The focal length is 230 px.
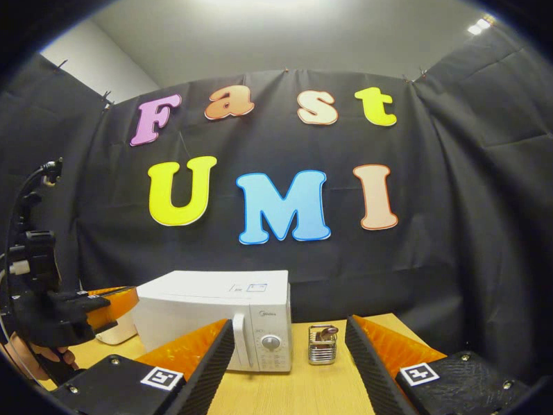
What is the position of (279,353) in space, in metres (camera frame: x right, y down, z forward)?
(0.003, 0.366, 0.396)

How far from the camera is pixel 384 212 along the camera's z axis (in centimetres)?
80.1

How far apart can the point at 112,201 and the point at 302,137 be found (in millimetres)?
936

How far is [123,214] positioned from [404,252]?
4.021ft

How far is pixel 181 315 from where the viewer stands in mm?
416

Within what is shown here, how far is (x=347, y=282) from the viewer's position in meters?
0.76

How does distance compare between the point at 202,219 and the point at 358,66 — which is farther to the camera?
the point at 358,66

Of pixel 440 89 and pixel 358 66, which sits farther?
pixel 358 66

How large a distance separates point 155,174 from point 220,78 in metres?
0.68

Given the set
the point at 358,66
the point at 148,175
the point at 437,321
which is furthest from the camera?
the point at 358,66

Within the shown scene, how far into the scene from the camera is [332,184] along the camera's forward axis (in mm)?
838

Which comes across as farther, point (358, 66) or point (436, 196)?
point (358, 66)

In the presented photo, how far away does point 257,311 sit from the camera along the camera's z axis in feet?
1.33

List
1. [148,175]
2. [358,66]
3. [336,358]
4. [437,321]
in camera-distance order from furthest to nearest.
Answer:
[358,66], [148,175], [437,321], [336,358]

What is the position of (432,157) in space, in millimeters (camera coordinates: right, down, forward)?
(701, -279, 813)

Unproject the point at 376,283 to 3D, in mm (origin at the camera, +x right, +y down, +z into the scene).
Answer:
(384, 324, 745)

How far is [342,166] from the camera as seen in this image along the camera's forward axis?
85.1 centimetres

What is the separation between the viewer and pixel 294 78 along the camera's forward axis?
96.9 cm

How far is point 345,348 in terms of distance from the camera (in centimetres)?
48.4

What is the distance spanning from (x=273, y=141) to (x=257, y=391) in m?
0.94

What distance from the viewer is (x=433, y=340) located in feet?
1.96

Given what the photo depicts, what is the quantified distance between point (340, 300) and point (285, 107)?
95.1 centimetres

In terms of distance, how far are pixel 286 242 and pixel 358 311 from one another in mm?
417
